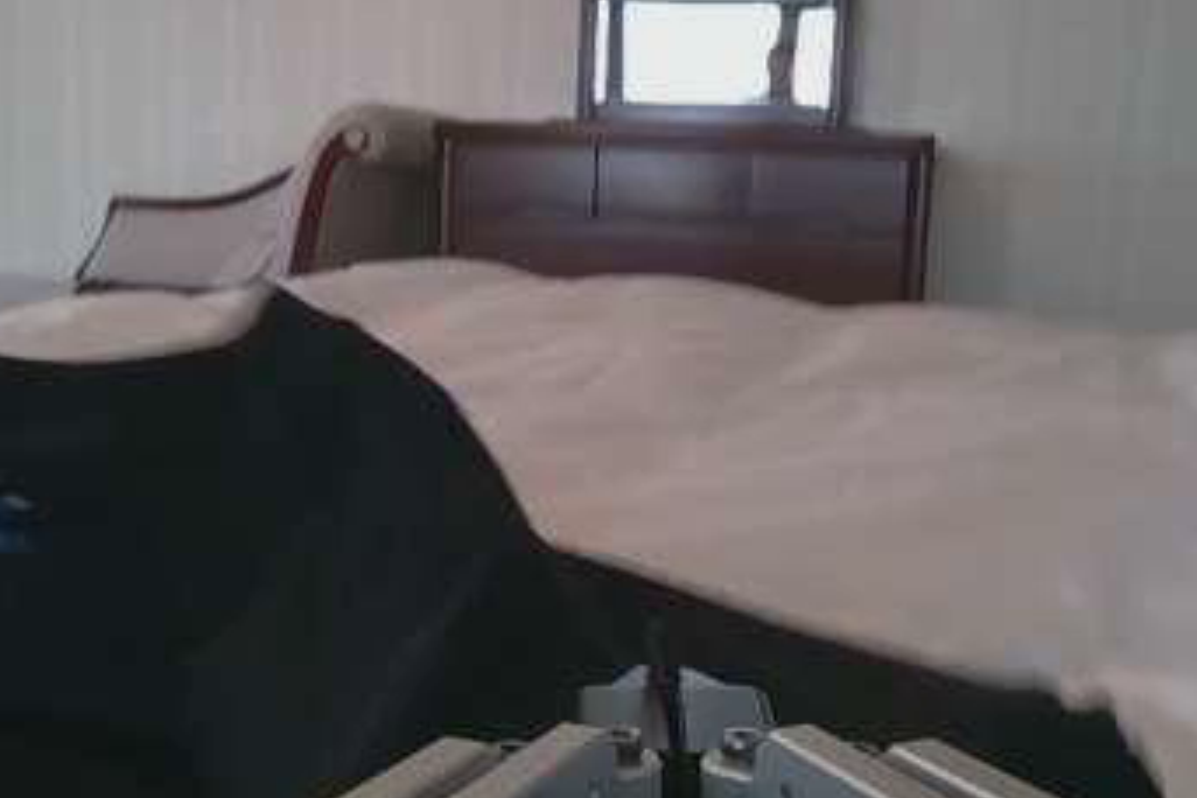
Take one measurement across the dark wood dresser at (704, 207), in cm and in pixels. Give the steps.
Real size: about 113.6 cm
Edge pixels: (442, 191), (924, 221)
Size in the image = sqrt((924 - 442)^2 + (221 - 191)^2) = 483 px
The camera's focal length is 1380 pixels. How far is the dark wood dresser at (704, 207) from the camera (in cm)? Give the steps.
Depth = focal length * real size / size in the image = 1380 * 113.6 / 483 = 324.6 cm
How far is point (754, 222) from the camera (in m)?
3.12
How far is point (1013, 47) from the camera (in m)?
3.38
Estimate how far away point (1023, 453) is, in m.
0.67
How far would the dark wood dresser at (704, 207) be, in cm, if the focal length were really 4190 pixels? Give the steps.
Depth = focal length * real size / size in the image = 4190 * 113.6 / 483 = 985.5 cm
